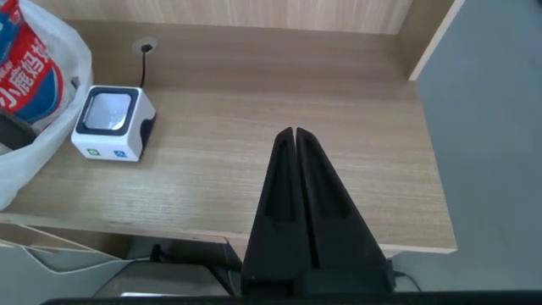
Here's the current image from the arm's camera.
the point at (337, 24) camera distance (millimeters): 613
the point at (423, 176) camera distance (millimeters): 461
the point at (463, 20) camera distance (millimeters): 1813
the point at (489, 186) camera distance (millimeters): 1201
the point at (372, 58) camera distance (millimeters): 588
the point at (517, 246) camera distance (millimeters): 1070
